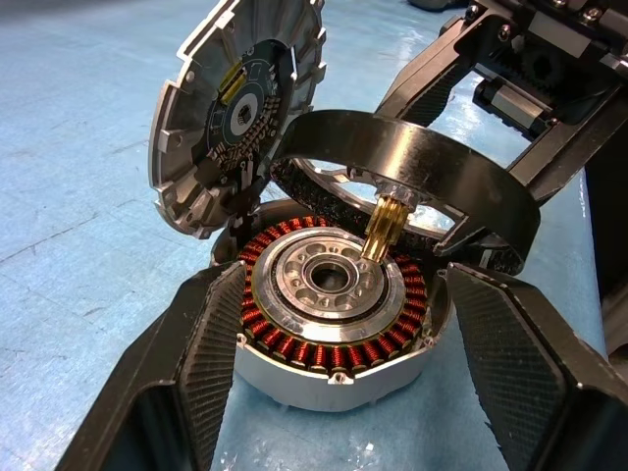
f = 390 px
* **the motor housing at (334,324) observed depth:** 5.2 in
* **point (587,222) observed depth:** 9.4 in
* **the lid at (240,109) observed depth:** 5.0 in
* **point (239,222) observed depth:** 6.2 in
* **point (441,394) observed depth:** 5.6 in
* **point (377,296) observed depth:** 5.5 in
